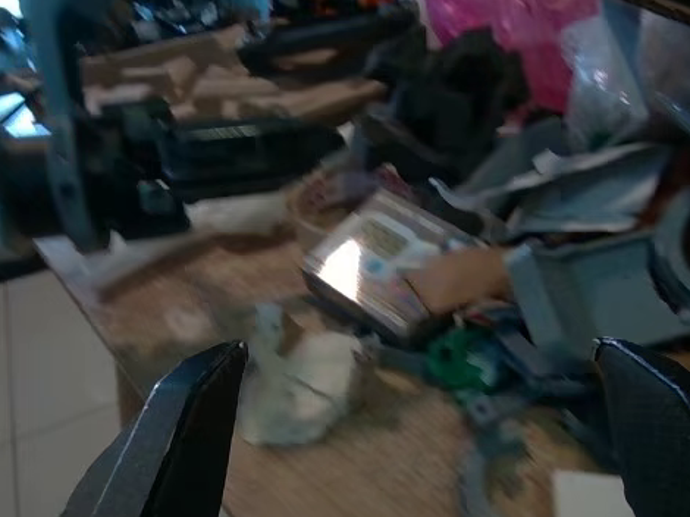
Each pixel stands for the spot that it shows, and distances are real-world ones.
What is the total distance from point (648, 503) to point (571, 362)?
136mm

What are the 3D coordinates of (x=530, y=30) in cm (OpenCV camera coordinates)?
(15.6, -19.1, 49.5)

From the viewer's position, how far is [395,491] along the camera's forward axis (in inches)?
8.56

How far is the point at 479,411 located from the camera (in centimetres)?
23.7

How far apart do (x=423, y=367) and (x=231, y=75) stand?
0.506 metres

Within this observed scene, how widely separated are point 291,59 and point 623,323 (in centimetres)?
48.7

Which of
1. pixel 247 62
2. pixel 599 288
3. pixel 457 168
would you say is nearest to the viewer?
pixel 599 288

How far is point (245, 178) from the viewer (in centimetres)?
27.6

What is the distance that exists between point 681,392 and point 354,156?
308 mm

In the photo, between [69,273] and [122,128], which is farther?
[69,273]

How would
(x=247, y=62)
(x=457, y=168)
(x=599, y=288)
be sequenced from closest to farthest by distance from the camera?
(x=599, y=288)
(x=457, y=168)
(x=247, y=62)

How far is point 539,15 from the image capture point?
49.0 centimetres

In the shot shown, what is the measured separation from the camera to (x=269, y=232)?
1.272ft

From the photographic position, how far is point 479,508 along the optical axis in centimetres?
20.0

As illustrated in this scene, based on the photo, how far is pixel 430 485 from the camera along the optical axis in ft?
0.714

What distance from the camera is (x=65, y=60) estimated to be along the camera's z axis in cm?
26.4

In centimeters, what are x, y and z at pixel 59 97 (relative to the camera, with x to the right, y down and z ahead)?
(-12.4, -7.0, 26.7)

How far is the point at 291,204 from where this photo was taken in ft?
1.264

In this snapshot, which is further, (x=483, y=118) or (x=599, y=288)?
(x=483, y=118)

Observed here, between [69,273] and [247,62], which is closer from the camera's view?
[69,273]

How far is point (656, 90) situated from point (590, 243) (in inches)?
3.28

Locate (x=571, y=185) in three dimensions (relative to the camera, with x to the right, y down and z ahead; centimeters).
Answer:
(11.3, -3.6, 29.1)

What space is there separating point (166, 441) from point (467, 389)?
0.640 ft
